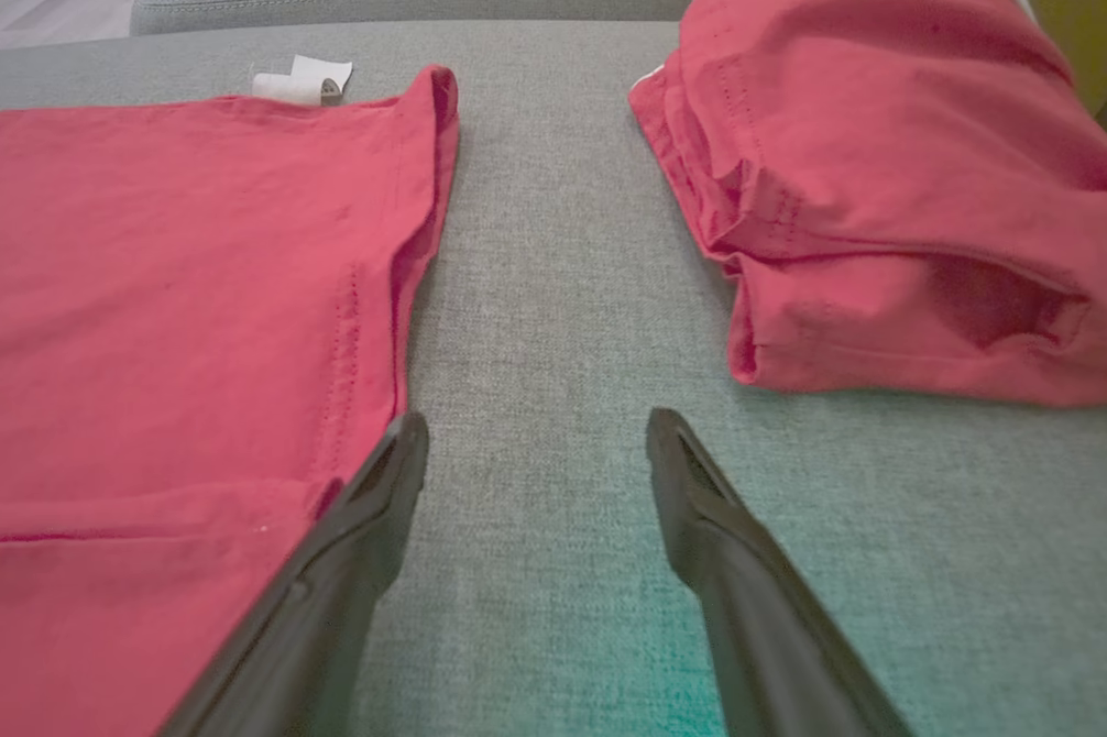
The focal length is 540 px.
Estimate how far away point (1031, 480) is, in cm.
12.4
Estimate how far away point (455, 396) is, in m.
0.14
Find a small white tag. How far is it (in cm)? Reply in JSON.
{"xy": [302, 80], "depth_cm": 21.2}
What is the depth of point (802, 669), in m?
0.06
